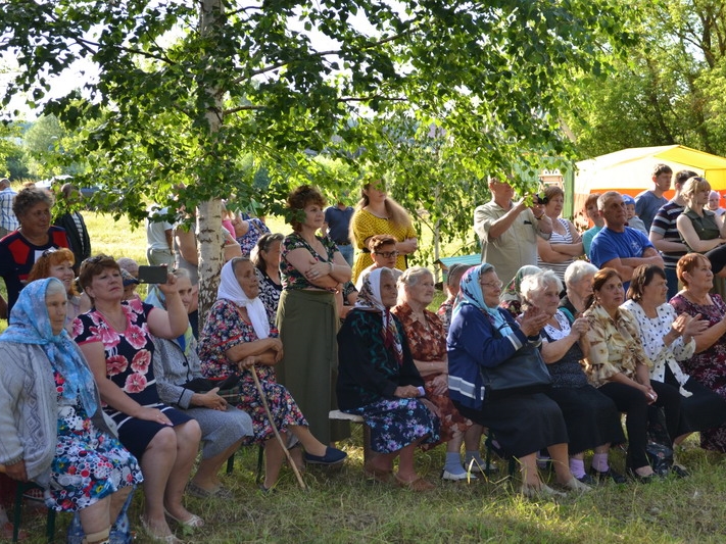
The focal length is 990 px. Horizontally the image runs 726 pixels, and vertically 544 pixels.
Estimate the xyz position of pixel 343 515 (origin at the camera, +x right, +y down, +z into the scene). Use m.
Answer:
(-0.10, 1.30, 5.25)

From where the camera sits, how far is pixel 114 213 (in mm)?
6390

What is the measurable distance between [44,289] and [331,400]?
2.26 m

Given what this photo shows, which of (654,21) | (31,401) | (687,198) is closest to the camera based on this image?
(31,401)

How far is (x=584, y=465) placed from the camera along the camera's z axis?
630cm

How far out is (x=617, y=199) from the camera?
764 cm

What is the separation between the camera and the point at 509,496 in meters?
5.64

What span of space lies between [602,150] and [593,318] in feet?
57.9

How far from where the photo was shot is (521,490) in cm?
566

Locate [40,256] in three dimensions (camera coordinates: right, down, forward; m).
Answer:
(-1.88, -0.09, 5.75)

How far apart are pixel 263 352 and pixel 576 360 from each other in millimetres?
1944

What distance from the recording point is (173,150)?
6181 mm

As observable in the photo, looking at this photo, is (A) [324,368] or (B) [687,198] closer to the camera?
(A) [324,368]

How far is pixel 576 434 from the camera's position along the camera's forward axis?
233 inches

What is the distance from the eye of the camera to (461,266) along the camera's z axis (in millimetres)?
7012

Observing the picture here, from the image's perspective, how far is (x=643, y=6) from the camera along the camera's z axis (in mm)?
8036

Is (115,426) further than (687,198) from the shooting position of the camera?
No

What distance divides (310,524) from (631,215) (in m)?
4.62

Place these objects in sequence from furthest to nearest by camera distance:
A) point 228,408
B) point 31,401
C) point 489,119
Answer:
1. point 489,119
2. point 228,408
3. point 31,401

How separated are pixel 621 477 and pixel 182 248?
12.0 feet

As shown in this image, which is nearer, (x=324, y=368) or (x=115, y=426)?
(x=115, y=426)

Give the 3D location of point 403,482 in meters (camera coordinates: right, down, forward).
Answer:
(0.24, 1.24, 5.83)

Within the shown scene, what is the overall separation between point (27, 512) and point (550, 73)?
3.76 metres
